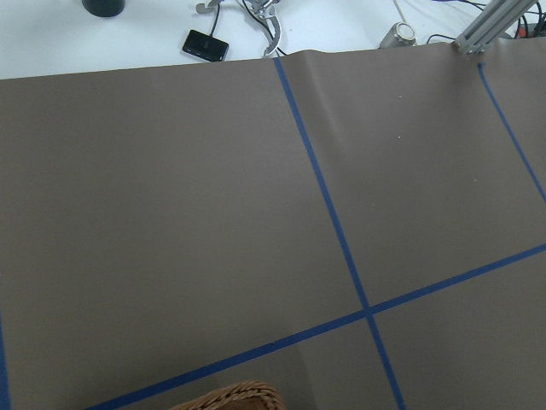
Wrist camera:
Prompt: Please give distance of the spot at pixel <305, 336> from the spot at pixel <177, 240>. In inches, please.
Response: Just about 7.6 in.

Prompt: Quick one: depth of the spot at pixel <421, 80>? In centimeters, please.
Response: Around 68.9 cm.

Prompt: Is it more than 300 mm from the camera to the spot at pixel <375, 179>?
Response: Yes.

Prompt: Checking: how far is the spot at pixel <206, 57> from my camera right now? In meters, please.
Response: Close to 0.699 m.

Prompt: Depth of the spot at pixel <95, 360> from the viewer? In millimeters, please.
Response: I'd estimate 411 mm.

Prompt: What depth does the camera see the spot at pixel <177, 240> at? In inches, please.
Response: Close to 18.8 in.

